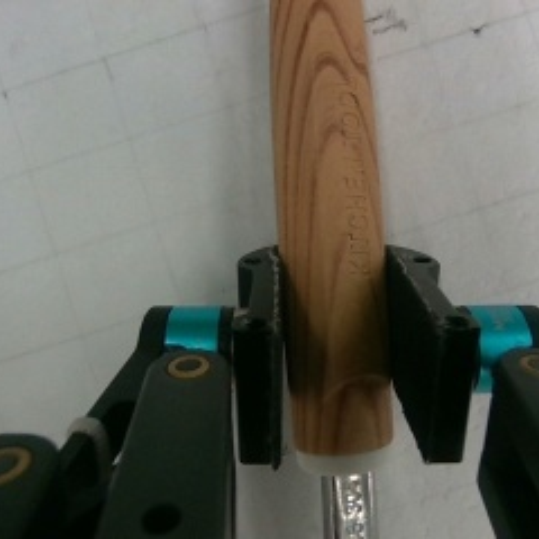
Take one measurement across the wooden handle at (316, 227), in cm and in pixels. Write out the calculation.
Physical size ≈ 1.8 cm
Edge pixels: (279, 229), (383, 224)
Size in pixels = √((383 − 279)² + (229 − 224)²) = 104 px
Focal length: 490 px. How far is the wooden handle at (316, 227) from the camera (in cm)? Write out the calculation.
Distance from the camera = focal length × physical size ÷ size in pixels = 490 × 1.8 ÷ 104 = 8.5 cm
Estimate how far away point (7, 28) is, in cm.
11.0
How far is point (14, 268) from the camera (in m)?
0.111
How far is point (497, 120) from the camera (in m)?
0.110
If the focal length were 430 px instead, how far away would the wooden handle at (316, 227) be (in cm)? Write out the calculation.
Distance from the camera = focal length × physical size ÷ size in pixels = 430 × 1.8 ÷ 104 = 7.4 cm
